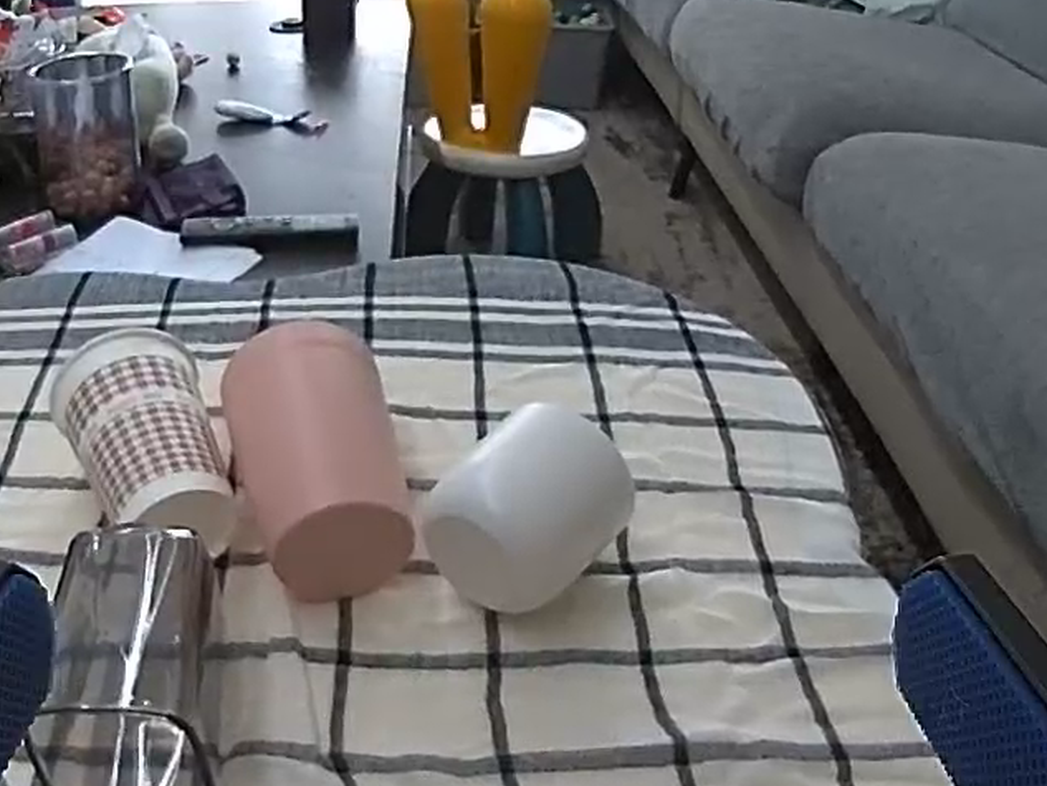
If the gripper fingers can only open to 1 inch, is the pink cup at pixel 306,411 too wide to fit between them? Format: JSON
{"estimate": true}
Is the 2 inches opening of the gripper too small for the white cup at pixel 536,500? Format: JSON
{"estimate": true}
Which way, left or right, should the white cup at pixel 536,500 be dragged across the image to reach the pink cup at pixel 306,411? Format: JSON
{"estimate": "left"}
